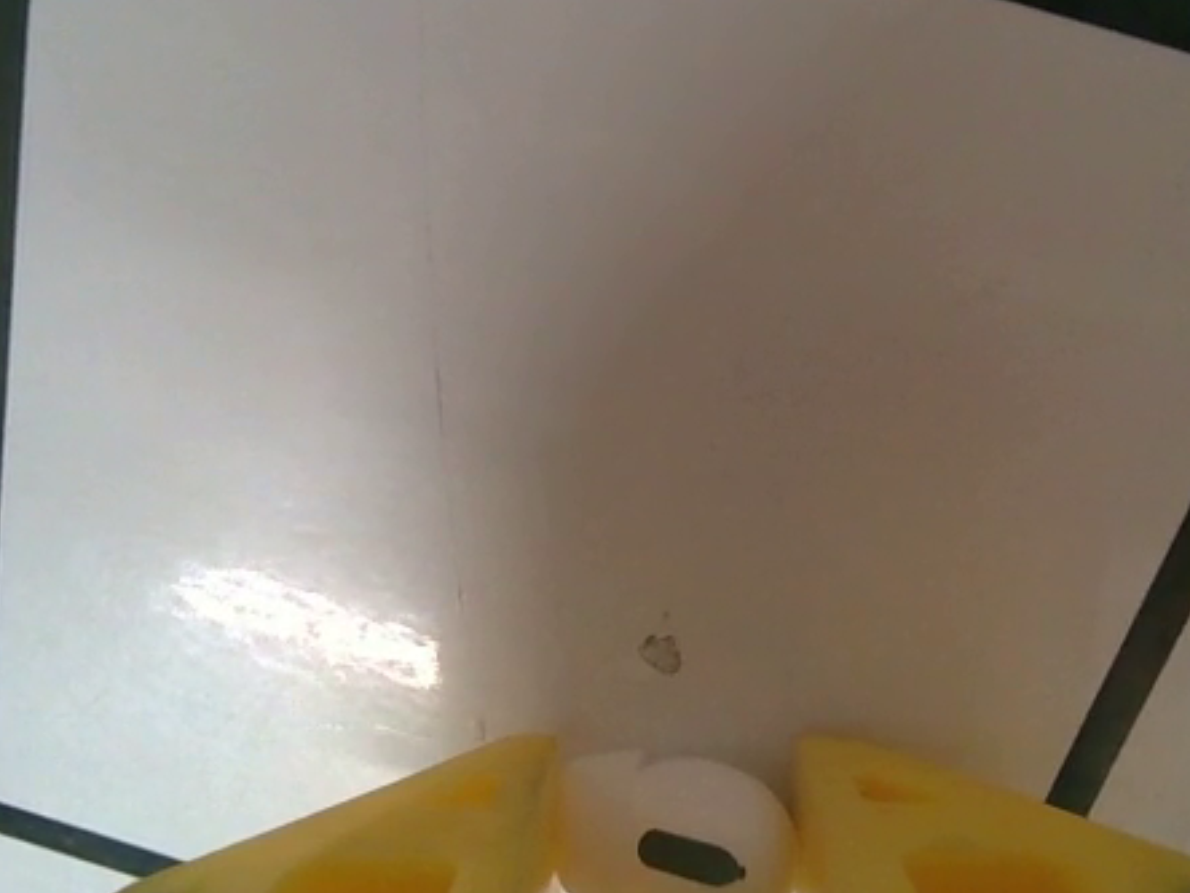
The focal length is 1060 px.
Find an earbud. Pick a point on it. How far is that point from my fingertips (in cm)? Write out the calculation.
Where the fingertips would meet: pixel (679, 790), depth ≈ 9.3 cm
Earbud: pixel (663, 851), depth ≈ 8.4 cm
Forward = object depth − fingertip depth = 8.4 − 9.3 = -0.9 cm
Right of the fingertips ≈ -0.1 cm
Down from the fingertips ≈ 0.1 cm
Straight-line distance = √(forward² + right² + down²) = √((-0.9)² + (-0.1)² + 0.1²) = 0.9 cm
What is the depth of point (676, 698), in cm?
9.2
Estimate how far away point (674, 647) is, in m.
0.090
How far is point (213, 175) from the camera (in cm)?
8.2
